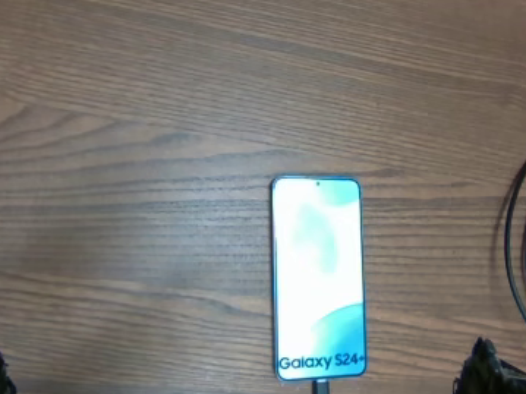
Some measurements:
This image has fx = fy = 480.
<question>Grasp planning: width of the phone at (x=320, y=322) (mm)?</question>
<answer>72</answer>
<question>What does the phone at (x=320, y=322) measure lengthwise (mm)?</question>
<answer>156</answer>
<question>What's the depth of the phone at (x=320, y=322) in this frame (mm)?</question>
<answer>371</answer>
